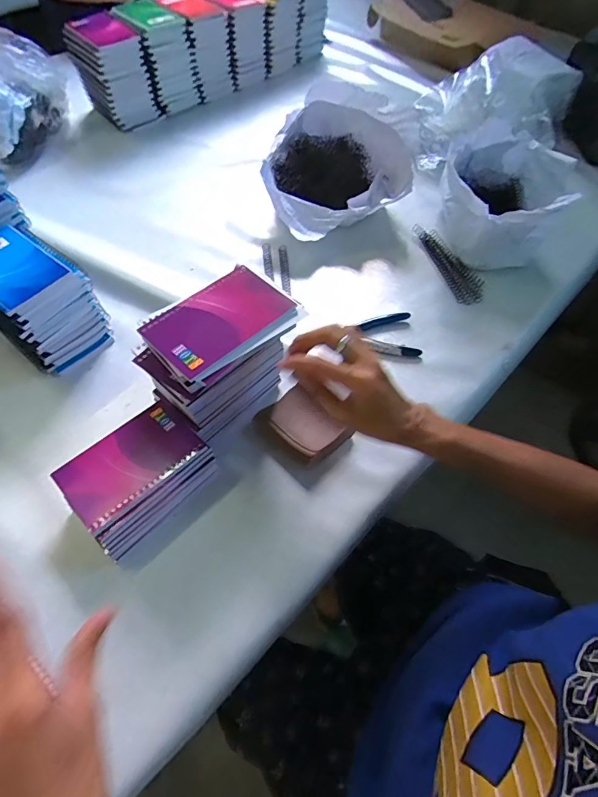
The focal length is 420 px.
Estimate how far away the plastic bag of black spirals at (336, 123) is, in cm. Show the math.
Edge pixels: (269, 197), (402, 137)
True span ≈ 23.0 cm
Span in the image = √((402 - 269)² + (197 - 137)²) = 146 px
Depth = focal length × true span / span in the image = 420 × 23.0 / 146 = 66.2 cm
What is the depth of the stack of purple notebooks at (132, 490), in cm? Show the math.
Edge pixels: (79, 520), (195, 430)
True span ≈ 14.9 cm
Span in the image = √((195 - 79)² + (520 - 430)²) = 147 px
Depth = focal length × true span / span in the image = 420 × 14.9 / 147 = 42.6 cm
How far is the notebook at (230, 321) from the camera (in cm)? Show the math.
Edge pixels: (162, 361), (276, 286)
True span ≈ 12.8 cm
Span in the image = √((276 - 162)² + (361 - 286)²) = 136 px
Depth = focal length × true span / span in the image = 420 × 12.8 / 136 = 39.5 cm
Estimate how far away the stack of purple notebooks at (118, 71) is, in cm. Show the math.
Edge pixels: (93, 14), (133, 129)
True span ≈ 23.8 cm
Span in the image = √((133 - 93)² + (129 - 14)²) = 122 px
Depth = focal length × true span / span in the image = 420 × 23.8 / 122 = 81.9 cm
